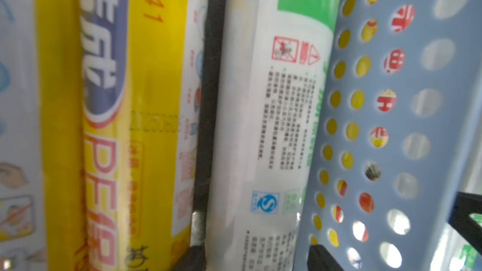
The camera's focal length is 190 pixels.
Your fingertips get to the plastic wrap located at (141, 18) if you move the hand 33 mm left, 94 mm up and 5 mm forward.
